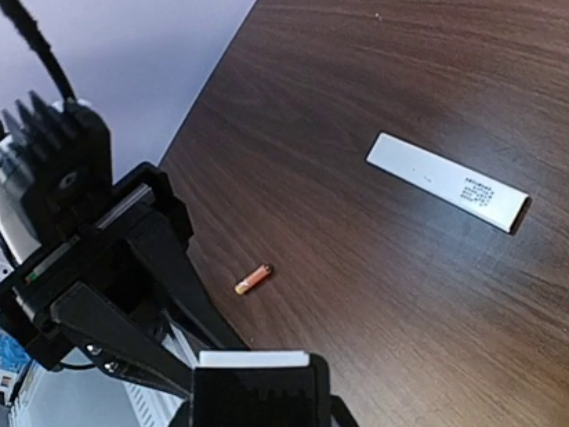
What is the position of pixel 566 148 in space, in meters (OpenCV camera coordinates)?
(0.193, -0.040, 0.279)

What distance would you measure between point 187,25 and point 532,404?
672mm

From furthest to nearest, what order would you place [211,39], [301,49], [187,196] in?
[211,39] > [187,196] > [301,49]

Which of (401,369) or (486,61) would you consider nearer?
(401,369)

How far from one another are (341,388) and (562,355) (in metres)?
0.170

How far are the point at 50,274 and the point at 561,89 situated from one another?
33.8 cm

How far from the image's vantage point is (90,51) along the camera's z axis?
0.628 m

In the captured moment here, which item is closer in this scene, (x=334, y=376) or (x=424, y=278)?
(x=424, y=278)

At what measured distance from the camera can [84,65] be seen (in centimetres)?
63.2

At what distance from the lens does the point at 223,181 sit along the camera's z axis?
56.0 centimetres

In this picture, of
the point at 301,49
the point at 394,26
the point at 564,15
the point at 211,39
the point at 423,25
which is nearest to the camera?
the point at 564,15

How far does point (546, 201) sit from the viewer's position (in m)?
0.281

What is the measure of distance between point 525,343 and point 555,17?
24.5 centimetres

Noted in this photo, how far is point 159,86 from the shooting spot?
70.6 cm

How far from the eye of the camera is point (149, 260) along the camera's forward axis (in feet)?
0.590

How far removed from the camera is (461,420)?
0.274 meters

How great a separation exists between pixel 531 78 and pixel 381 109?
0.143 meters

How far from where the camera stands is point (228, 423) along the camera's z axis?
7.0 cm

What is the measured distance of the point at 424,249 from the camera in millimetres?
339

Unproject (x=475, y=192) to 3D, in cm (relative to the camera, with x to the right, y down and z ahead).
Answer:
(13.8, -1.3, 31.9)

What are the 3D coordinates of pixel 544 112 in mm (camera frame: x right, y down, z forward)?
(189, -68, 298)

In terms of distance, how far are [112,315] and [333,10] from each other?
18.23 inches

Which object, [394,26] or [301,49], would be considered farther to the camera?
[301,49]
